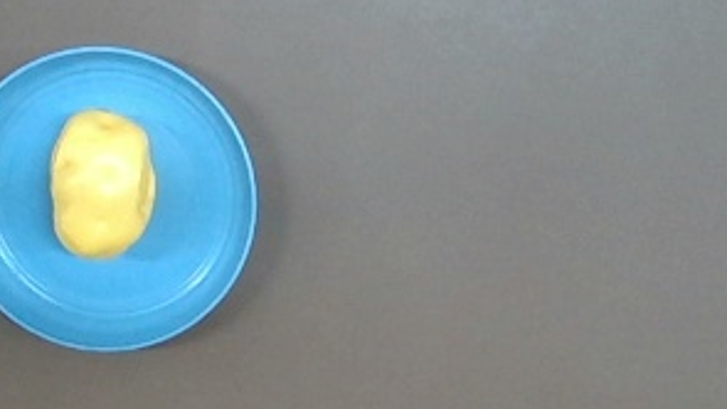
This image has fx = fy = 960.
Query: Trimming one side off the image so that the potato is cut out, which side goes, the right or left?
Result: left
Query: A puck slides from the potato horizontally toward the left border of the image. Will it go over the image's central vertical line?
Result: no
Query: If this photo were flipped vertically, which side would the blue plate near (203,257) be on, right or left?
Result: left
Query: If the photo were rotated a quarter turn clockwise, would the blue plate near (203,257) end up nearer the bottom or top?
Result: top
